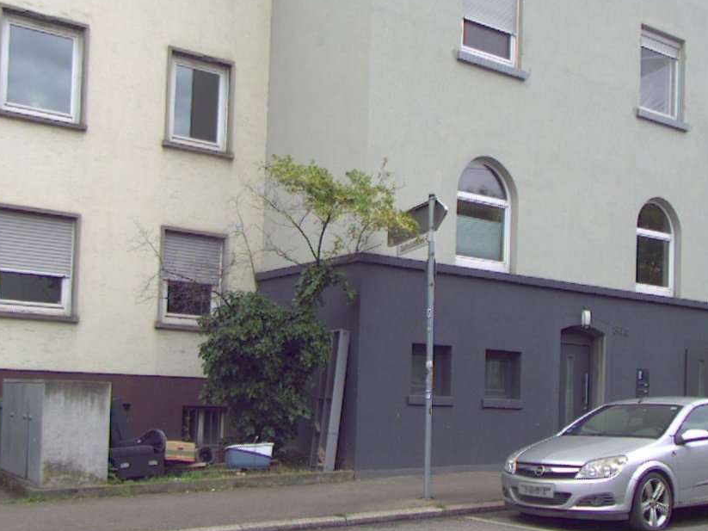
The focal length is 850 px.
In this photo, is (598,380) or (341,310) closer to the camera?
(341,310)

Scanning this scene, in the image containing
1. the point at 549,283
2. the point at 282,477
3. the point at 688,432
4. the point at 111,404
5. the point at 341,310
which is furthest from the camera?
the point at 549,283

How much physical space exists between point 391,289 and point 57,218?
527 centimetres

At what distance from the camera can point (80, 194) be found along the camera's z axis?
1313 centimetres

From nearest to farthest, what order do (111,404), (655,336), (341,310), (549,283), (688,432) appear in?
1. (688,432)
2. (111,404)
3. (341,310)
4. (549,283)
5. (655,336)

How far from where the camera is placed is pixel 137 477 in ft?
33.4

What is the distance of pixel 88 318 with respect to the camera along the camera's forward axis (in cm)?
1301

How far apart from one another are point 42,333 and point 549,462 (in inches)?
304

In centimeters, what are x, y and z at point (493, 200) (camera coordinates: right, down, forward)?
(227, -100, 1451)

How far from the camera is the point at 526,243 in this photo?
576 inches

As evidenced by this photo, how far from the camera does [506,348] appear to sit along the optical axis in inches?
562

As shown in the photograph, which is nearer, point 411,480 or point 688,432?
point 688,432

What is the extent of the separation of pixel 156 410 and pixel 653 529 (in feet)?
26.0

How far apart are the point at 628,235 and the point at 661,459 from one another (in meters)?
7.33

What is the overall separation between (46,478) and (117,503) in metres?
1.11

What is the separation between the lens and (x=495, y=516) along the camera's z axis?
9.61 metres

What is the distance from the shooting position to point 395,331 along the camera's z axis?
12.7 metres

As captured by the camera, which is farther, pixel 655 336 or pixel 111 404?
pixel 655 336

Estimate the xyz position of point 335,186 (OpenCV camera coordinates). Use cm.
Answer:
(-27, -96, 1104)

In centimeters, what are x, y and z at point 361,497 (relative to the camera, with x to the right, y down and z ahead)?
(9, 265, 996)

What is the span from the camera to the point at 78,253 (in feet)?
42.8

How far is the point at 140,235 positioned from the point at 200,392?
3.20 meters

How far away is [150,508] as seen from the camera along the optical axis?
8.81 metres
